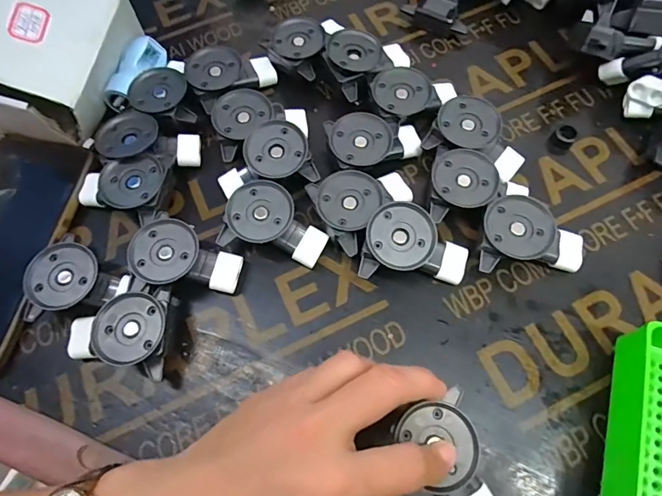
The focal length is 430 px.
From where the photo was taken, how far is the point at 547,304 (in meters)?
0.275

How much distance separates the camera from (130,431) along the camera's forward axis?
255 millimetres

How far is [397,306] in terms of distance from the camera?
278mm

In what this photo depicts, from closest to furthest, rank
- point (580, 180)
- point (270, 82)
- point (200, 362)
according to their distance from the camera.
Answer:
1. point (200, 362)
2. point (580, 180)
3. point (270, 82)

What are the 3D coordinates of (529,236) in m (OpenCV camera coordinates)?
(0.122, -0.007, 0.266)

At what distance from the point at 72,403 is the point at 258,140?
0.203m

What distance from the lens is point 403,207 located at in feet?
0.893

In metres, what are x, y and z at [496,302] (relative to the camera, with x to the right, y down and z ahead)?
(0.106, 0.035, 0.276)

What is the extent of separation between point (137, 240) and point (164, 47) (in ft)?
0.631

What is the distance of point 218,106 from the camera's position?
0.310 meters

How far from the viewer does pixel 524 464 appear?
0.241m

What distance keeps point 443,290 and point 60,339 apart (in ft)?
0.813

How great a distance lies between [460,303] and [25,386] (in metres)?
0.276

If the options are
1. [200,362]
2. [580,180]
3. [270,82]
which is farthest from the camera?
[270,82]

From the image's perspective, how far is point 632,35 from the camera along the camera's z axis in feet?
1.023

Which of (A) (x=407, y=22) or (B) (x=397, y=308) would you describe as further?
(A) (x=407, y=22)

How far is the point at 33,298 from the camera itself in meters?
0.261

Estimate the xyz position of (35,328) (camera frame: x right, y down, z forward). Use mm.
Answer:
(-190, 52, 277)

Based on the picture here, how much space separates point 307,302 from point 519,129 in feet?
0.678

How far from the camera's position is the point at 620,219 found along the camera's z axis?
0.294 metres

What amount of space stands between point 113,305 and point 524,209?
25.9 cm

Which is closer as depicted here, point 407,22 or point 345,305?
point 345,305

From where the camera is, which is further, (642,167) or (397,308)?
(642,167)
